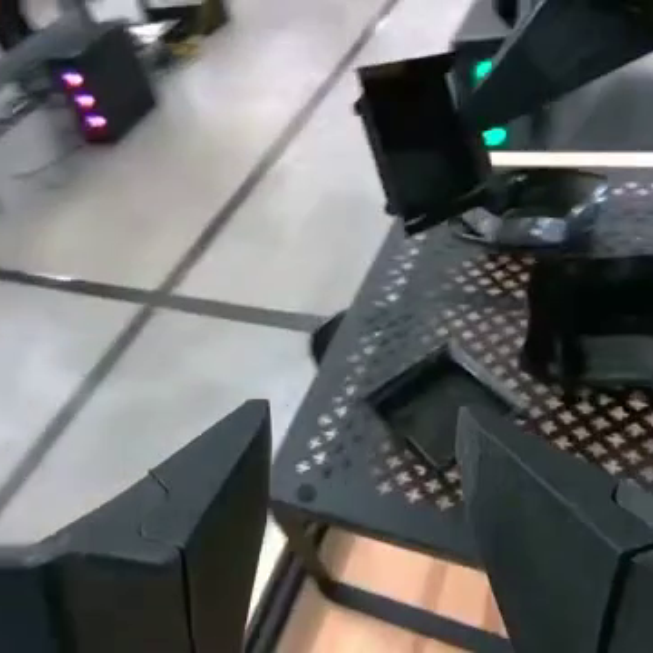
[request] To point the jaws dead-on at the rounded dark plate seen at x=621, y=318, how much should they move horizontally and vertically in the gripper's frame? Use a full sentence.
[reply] To line the gripper up with the rounded dark plate seen at x=621, y=318 in its own frame, it should move 6.1 in right and 1.9 in down.
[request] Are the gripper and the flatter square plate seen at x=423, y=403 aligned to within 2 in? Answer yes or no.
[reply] No
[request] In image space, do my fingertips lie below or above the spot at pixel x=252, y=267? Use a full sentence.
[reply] The fingertips appear below the spot at pixel x=252, y=267 in the frame.
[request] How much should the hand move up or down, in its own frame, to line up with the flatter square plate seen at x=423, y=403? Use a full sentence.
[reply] The up/down offset of the flatter square plate seen at x=423, y=403 from the tool axis, in the gripper's frame, is 3.6 in down.
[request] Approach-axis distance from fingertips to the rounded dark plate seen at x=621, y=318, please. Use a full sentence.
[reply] The along-axis distance from the fingertips to the rounded dark plate seen at x=621, y=318 works out to 8.2 in.
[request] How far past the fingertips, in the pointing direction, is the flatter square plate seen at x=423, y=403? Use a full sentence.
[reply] The fingertips would come level with the flatter square plate seen at x=423, y=403 after a forward move of 7.5 in.
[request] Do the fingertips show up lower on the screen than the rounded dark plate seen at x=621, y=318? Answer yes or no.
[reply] Yes.
